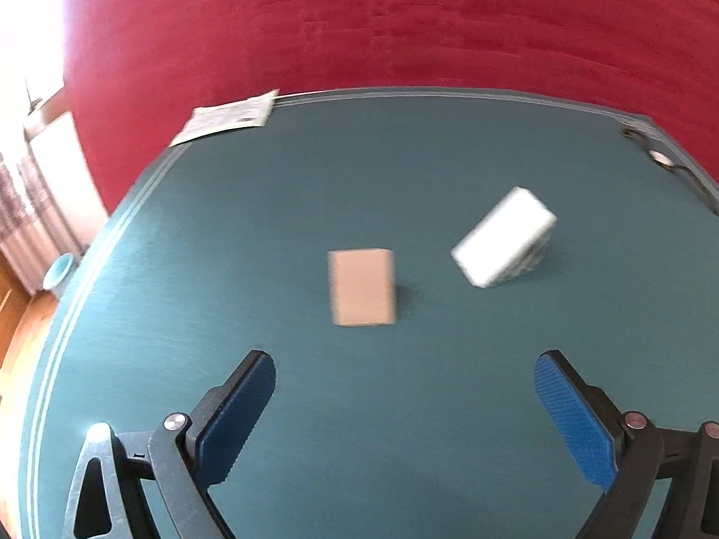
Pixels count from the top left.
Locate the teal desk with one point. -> (406, 165)
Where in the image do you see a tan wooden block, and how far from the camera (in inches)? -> (361, 287), 6.5 inches
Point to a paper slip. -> (230, 119)
